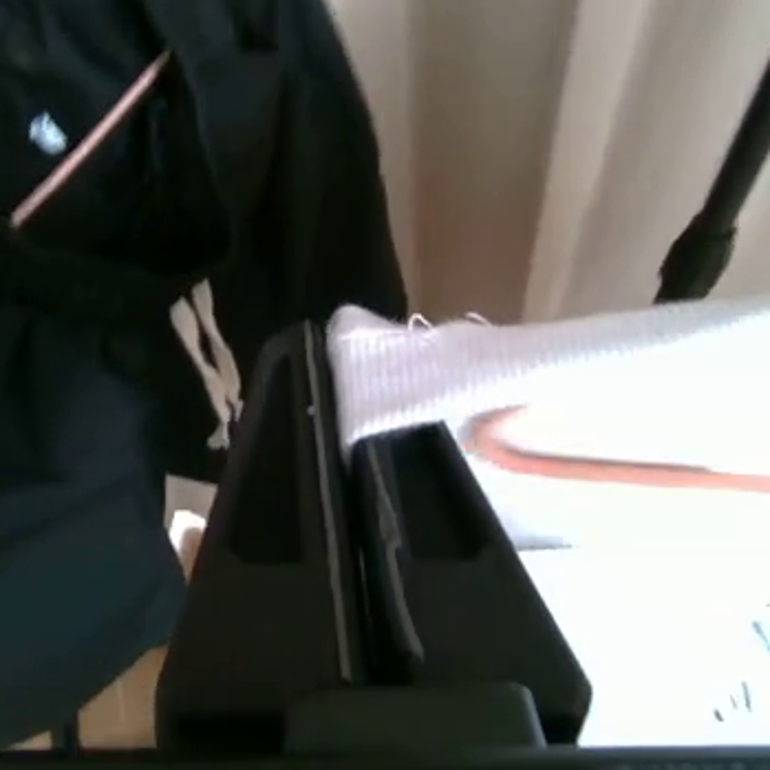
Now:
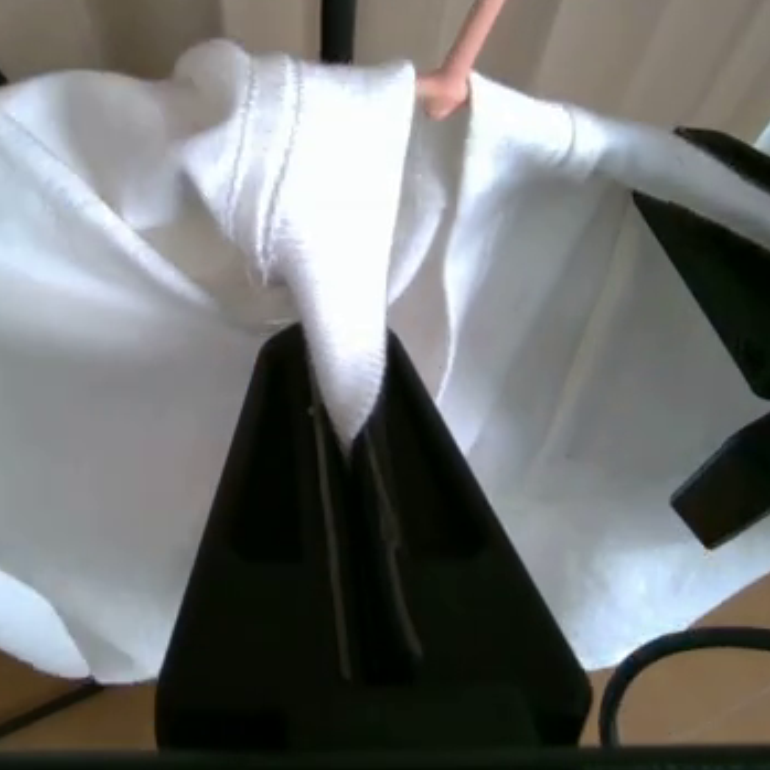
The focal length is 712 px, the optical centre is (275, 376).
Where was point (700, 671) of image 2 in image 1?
out of view
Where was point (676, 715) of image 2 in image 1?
out of view
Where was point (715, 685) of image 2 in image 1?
out of view
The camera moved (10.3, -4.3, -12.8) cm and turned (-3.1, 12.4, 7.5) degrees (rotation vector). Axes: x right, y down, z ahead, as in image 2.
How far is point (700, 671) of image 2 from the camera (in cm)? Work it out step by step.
In image 1: out of view, so can't triangulate
Depth ≈ 120.1 cm
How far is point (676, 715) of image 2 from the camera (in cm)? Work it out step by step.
In image 1: out of view, so can't triangulate
Depth ≈ 117.1 cm
